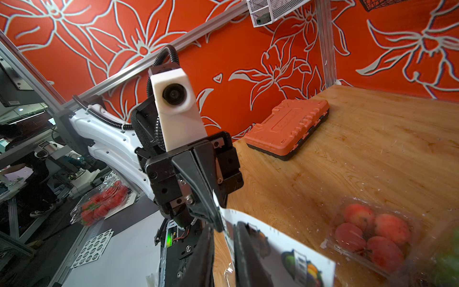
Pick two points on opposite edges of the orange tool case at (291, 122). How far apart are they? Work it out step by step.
Real span ≈ 27.2 cm
Endpoints: (262, 151), (314, 100)
Span in the image = √((314 - 262)² + (151 - 100)²) = 73 px
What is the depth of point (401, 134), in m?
0.406
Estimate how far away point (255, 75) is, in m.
0.700
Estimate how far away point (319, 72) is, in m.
0.764
